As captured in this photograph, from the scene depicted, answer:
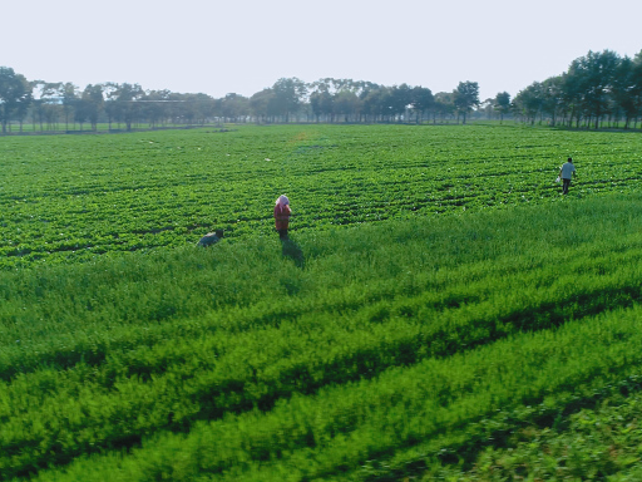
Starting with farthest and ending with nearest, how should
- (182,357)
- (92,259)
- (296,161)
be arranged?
(296,161)
(92,259)
(182,357)

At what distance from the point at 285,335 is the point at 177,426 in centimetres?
222

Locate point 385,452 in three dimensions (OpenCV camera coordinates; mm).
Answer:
(662, 2158, 5225)

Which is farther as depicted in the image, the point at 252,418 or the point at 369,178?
the point at 369,178

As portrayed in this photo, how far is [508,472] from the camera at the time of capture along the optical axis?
16.0 ft

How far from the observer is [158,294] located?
9.93m

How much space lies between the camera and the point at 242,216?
18799 mm

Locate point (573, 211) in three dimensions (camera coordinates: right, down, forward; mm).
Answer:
(8071, -942, 16006)

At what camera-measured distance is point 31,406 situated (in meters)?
6.47

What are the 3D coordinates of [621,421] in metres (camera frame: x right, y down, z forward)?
(3.30, 1.98, 5.47)

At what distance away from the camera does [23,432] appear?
234 inches

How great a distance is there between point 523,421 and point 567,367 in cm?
126

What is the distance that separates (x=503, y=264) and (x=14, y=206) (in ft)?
66.9

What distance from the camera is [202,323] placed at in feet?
27.8

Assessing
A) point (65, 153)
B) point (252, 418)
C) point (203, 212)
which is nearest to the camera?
point (252, 418)

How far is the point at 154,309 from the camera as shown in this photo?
363 inches

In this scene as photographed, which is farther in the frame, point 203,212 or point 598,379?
point 203,212

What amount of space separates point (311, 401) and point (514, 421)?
2316 millimetres

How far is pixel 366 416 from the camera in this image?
5.74 metres

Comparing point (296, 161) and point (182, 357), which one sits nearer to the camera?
point (182, 357)

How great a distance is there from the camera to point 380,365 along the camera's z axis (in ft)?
22.7

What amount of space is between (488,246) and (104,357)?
8599 mm

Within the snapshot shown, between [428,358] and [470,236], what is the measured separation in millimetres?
6829
